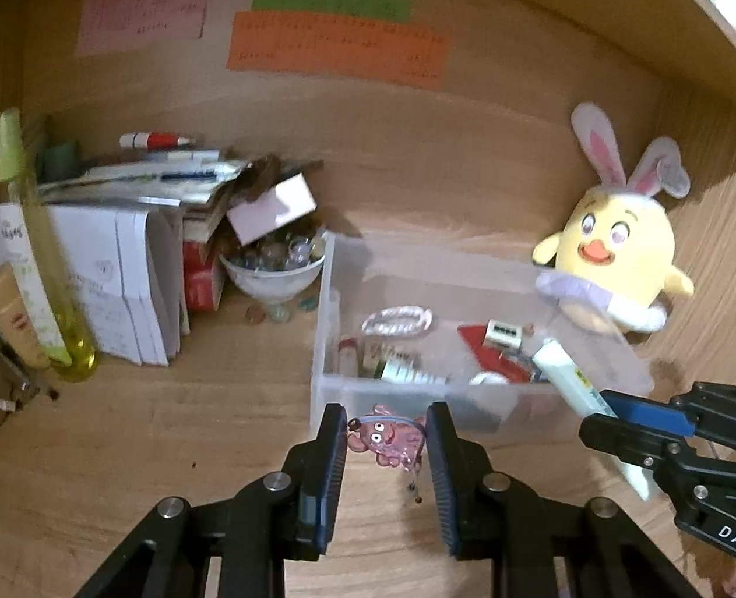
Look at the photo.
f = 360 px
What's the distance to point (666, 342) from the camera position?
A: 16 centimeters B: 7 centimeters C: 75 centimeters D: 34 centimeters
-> D
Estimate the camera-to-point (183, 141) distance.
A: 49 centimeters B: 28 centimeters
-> B
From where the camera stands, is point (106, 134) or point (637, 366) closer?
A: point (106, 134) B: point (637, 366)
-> B
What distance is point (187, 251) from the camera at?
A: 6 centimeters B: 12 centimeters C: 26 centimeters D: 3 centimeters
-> C
